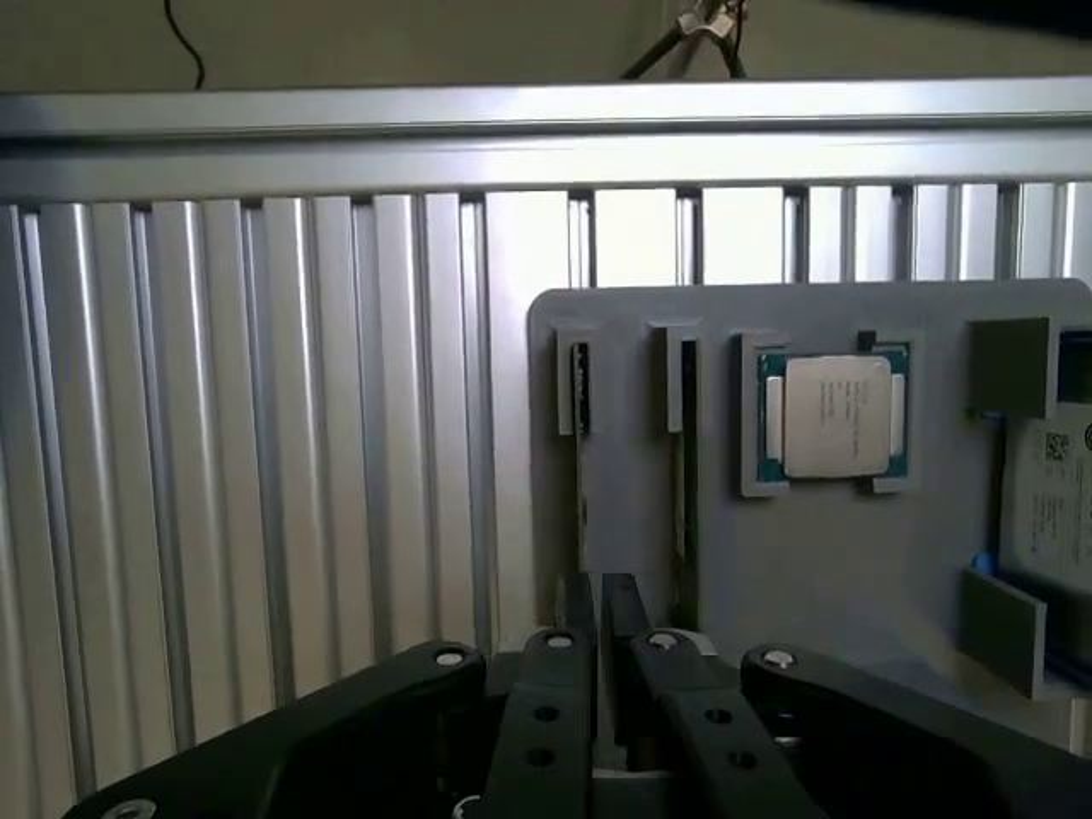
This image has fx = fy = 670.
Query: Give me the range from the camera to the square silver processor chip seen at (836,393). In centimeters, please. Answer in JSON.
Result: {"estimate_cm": 23.2}
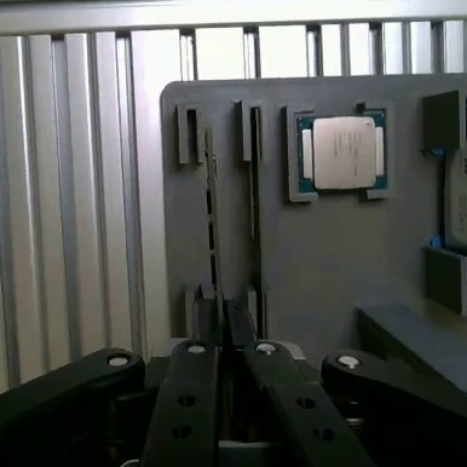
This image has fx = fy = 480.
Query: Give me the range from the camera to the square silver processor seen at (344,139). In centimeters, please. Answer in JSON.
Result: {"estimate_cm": 27.9}
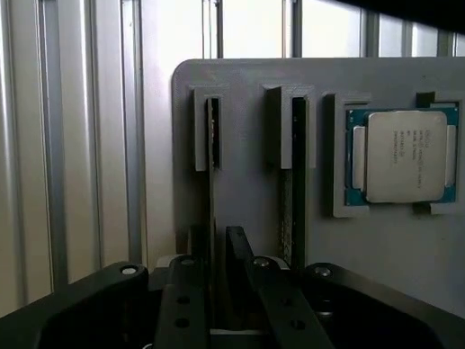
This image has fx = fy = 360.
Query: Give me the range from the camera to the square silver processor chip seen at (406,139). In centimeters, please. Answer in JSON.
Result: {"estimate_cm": 16.0}
